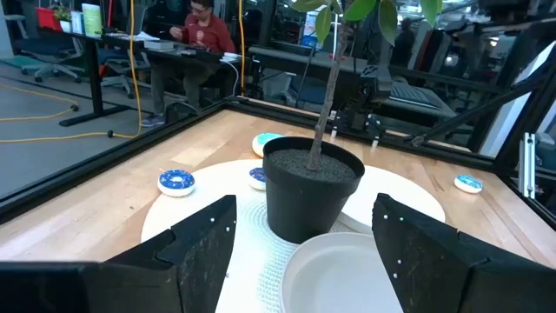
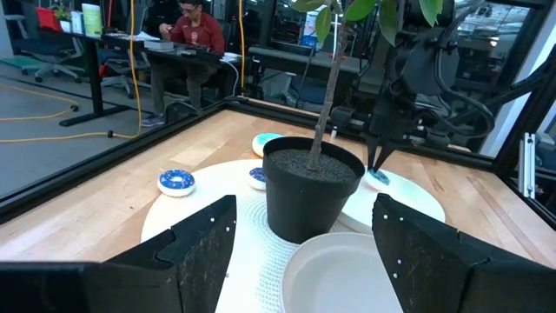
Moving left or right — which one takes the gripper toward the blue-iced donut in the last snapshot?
left
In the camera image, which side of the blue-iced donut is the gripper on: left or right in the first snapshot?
right
